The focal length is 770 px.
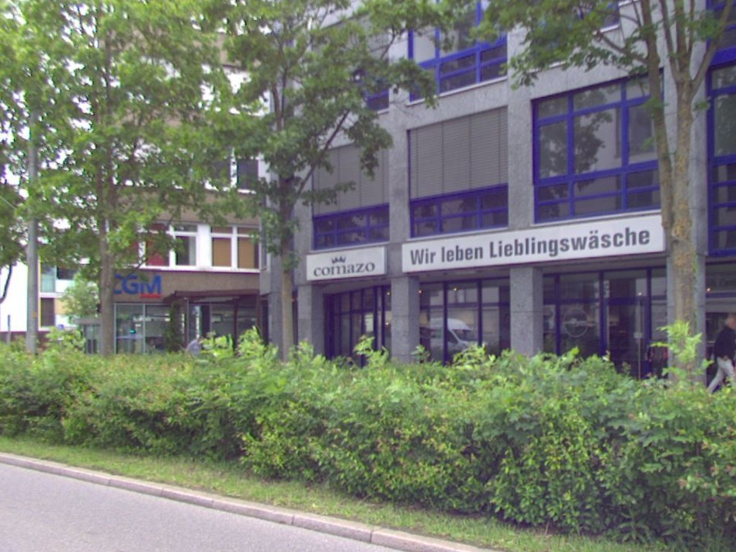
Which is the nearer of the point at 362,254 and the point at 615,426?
the point at 615,426

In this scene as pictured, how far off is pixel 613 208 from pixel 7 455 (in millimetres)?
11994

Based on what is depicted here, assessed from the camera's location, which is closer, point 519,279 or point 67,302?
point 519,279

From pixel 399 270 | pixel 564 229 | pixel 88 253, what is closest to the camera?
pixel 564 229

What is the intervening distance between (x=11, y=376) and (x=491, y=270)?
10.3m

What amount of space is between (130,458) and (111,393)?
0.83 metres

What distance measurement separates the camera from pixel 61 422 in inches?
419

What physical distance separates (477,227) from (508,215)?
3.38 feet

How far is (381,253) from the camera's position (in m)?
20.3

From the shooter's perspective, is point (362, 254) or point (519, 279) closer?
point (519, 279)

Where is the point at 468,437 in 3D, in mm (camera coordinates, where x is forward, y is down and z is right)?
(6101, 1256, 814)

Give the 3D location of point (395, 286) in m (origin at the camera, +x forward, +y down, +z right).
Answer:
(20.10, 0.29, 0.76)

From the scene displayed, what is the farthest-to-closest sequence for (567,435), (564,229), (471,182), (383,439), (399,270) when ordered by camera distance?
(399,270), (471,182), (564,229), (383,439), (567,435)

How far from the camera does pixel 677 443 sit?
16.0 ft

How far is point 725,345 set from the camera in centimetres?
1536

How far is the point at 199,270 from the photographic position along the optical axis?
108 ft

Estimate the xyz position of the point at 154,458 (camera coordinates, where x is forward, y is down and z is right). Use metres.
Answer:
(9.40, 2.14, -2.55)

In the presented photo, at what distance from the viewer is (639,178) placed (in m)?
15.7

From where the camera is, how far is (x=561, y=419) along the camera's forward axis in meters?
5.63

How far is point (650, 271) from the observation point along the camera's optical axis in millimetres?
17964

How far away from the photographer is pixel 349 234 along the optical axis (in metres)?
21.8

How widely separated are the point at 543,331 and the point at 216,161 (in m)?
8.70

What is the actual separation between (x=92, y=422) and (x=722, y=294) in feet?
43.7
